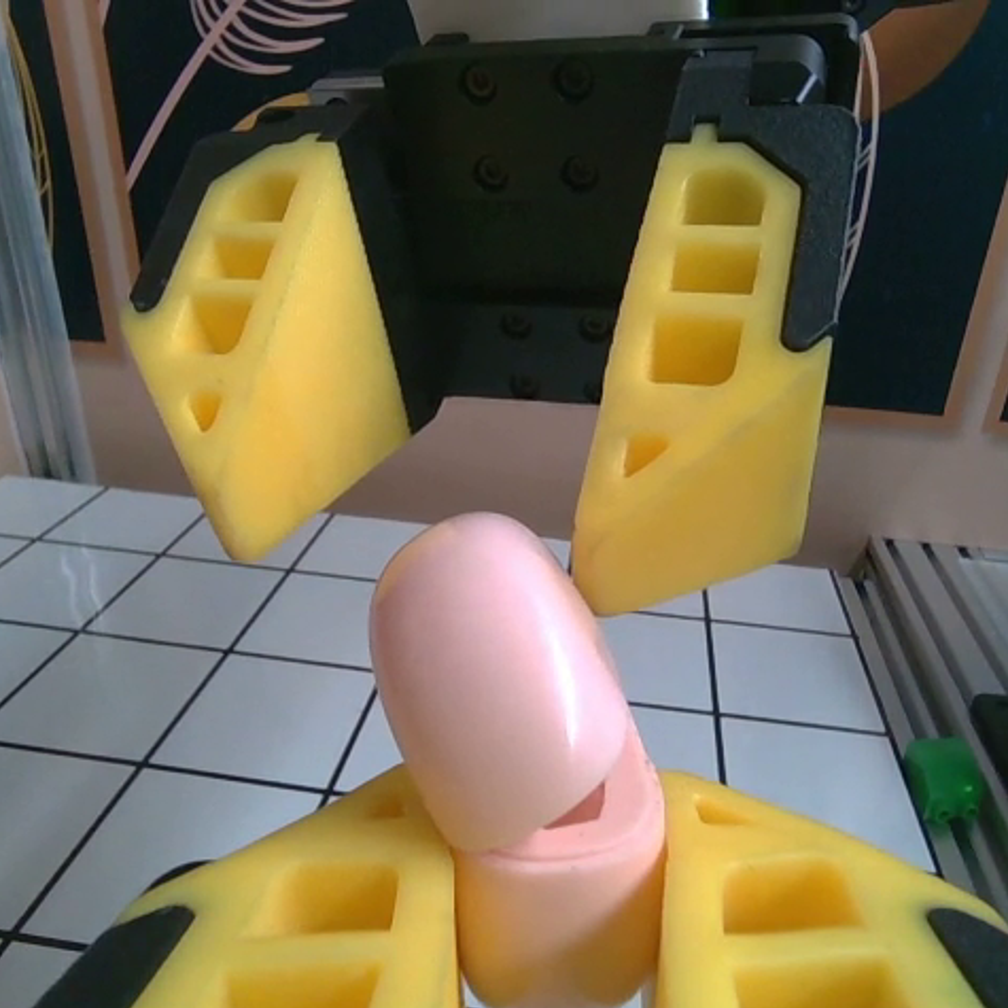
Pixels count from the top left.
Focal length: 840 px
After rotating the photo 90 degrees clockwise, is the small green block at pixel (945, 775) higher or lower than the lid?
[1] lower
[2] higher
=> [1] lower
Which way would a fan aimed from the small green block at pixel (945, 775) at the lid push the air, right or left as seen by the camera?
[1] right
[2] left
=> [2] left
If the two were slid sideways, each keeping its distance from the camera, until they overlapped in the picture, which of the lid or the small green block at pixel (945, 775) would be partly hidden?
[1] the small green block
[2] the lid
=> [1] the small green block
